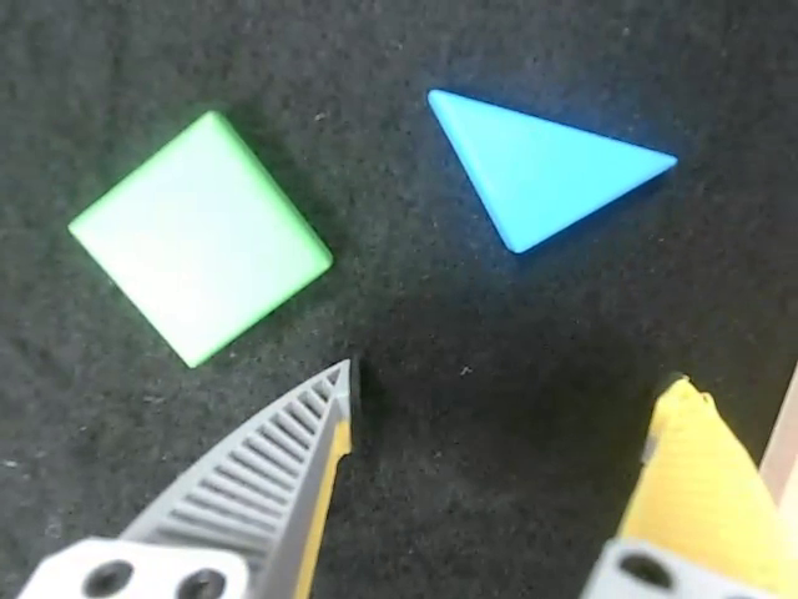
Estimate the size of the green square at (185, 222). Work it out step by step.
Real span ≈ 3.5 cm
Opposite edges: (140, 166), (262, 317)
Apparent span = sqrt((262 - 140)^2 + (317 - 166)^2) = 194 px
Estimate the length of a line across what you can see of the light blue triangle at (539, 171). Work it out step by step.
Real span ≈ 2.4 cm
Opposite edges: (517, 252), (554, 122)
Apparent span = sqrt((554 - 517)^2 + (252 - 122)^2) = 135 px
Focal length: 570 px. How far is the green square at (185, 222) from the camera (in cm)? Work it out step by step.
Distance = focal length * real span / apparent span = 570 * 3.5 / 194 = 10.3 cm
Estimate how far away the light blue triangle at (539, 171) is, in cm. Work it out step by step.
Distance = focal length * real span / apparent span = 570 * 2.4 / 135 = 10.1 cm
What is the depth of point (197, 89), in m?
0.109
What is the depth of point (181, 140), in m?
0.102
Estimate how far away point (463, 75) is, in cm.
11.0
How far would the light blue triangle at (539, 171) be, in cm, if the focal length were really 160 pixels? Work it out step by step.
Distance = focal length * real span / apparent span = 160 * 2.4 / 135 = 2.8 cm
